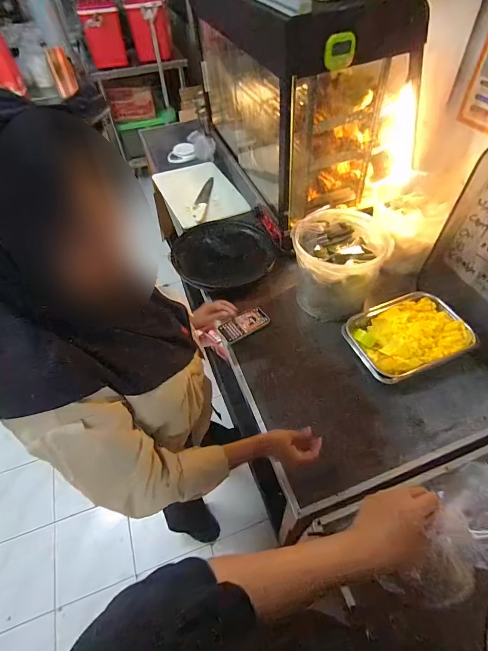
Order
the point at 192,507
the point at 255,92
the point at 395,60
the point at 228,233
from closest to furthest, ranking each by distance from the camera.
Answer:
the point at 395,60 < the point at 255,92 < the point at 228,233 < the point at 192,507

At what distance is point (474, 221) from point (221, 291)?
763 millimetres

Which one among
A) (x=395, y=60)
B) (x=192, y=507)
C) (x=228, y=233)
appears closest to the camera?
(x=395, y=60)

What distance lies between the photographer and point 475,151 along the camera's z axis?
0.95 meters

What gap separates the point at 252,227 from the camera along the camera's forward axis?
3.926ft

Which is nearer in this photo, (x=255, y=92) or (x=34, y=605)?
(x=255, y=92)

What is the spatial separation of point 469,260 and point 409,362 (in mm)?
441

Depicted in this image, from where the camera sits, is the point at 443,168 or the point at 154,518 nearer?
the point at 443,168

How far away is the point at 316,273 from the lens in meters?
0.88

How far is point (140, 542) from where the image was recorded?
4.454 feet

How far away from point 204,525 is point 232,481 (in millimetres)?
200

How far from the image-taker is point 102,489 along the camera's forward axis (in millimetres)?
523

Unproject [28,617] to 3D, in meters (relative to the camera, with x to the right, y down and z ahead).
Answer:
(-0.785, 1.061, 1.241)

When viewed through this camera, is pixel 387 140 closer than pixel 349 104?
No

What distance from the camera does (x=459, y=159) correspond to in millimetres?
1005

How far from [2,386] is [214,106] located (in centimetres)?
145.2

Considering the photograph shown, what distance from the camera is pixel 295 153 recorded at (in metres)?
0.90

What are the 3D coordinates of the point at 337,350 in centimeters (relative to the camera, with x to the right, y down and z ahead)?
(26.3, 7.1, 96.1)

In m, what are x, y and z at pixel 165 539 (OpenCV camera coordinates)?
(-0.317, 0.864, 1.378)

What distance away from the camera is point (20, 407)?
470mm

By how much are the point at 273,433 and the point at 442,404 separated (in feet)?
1.48

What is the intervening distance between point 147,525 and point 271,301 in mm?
1066

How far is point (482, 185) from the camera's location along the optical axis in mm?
915
